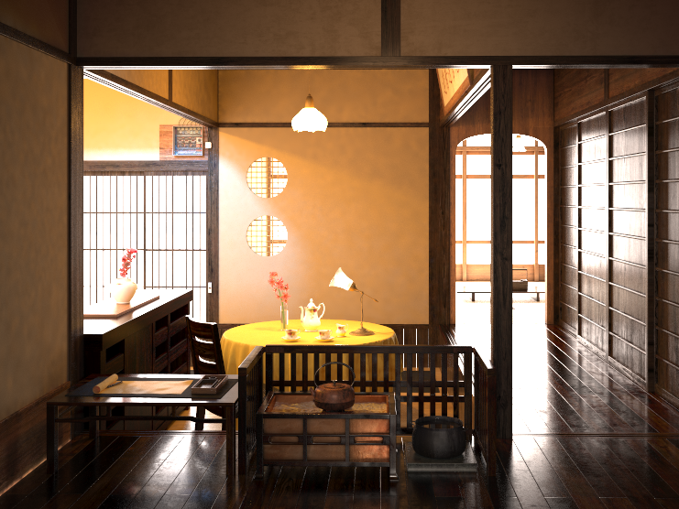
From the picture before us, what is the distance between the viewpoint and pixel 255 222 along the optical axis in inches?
447

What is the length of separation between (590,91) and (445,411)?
3534 millimetres

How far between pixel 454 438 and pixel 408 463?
10.0 inches

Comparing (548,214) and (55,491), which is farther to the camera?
(548,214)

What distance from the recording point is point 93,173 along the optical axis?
8398 millimetres

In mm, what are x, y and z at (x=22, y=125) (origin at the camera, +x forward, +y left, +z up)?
(3779, 1469, 598)

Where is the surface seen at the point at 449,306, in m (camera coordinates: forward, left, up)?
(8.27, -1.12, -0.52)

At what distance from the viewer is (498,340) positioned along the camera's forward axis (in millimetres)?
4374

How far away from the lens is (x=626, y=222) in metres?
5.84

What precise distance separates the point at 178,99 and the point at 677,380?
14.1ft

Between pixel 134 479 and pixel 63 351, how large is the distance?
89cm

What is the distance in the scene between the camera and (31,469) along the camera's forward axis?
3.96 meters

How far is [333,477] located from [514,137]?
13.7 metres

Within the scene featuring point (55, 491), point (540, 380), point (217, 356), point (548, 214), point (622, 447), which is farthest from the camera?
point (548, 214)

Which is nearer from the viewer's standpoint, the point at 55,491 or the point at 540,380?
the point at 55,491

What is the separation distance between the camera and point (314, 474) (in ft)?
12.7

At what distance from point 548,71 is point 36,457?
6.08 metres

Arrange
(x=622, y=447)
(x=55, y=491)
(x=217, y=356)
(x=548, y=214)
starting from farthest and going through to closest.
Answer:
1. (x=548, y=214)
2. (x=217, y=356)
3. (x=622, y=447)
4. (x=55, y=491)

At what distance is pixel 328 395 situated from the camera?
3888 mm

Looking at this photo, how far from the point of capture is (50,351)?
165 inches

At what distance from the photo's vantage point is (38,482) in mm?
3792

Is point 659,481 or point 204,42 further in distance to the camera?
point 204,42

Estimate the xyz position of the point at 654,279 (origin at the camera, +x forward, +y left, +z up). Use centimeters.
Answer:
(533, -208, -17)
